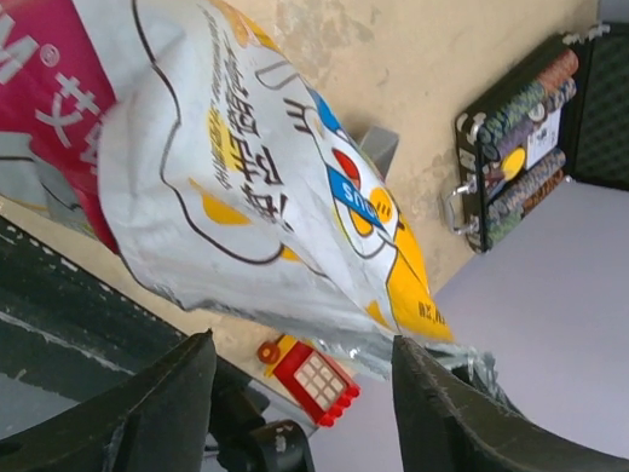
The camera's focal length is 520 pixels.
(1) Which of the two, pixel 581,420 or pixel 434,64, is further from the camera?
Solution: pixel 581,420
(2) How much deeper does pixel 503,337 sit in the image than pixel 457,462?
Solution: about 30.2 inches
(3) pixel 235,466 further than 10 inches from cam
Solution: yes
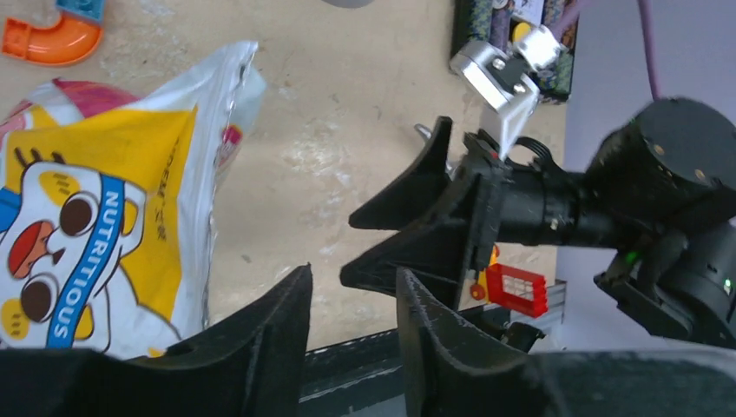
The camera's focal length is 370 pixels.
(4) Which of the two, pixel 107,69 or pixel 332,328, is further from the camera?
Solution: pixel 332,328
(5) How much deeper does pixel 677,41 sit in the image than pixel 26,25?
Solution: about 12.0 inches
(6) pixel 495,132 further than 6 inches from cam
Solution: yes
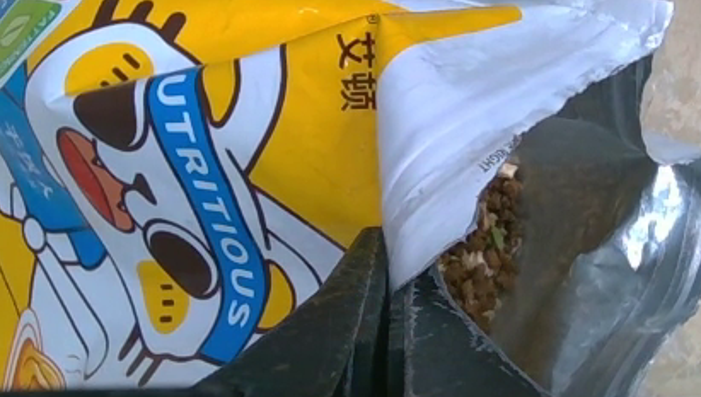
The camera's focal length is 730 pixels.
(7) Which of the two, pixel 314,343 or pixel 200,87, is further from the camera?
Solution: pixel 200,87
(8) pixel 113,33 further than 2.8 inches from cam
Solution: yes
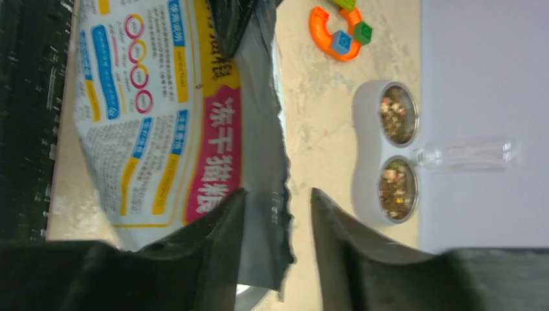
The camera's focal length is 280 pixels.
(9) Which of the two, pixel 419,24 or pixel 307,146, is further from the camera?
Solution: pixel 419,24
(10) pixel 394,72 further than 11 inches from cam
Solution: yes
